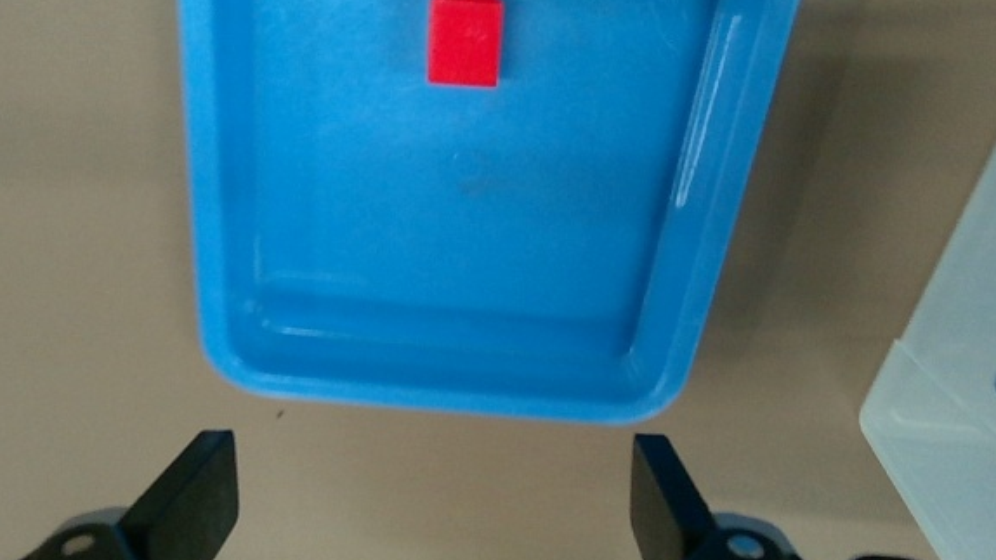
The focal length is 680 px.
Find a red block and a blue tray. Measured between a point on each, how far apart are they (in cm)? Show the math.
Red block: pixel (465, 23), depth ≈ 28.1 cm
Blue tray: pixel (209, 143), depth ≈ 30.7 cm
Offset across the image ≈ 12.7 cm
Depth offset = 30.7 − 28.1 = 2.6 cm
Distance = √(offset across the image² + depth offset²) = √(12.7² + 2.6²) = 13.0 cm
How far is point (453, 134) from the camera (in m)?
0.336
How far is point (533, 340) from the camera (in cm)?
38.7
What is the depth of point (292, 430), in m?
0.415
